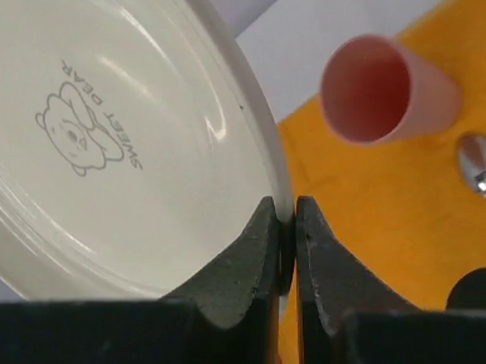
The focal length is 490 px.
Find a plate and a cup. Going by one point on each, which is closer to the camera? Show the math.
Plate: at (92, 139), depth ≈ 19.2 cm
Cup: at (382, 94), depth ≈ 46.3 cm
Depths: 19.2 < 46.3
Closer to the camera: plate
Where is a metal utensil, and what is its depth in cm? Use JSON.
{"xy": [482, 167], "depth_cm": 44.2}
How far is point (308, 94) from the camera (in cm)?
58.1
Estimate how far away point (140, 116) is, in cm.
17.6
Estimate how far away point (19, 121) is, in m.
0.20
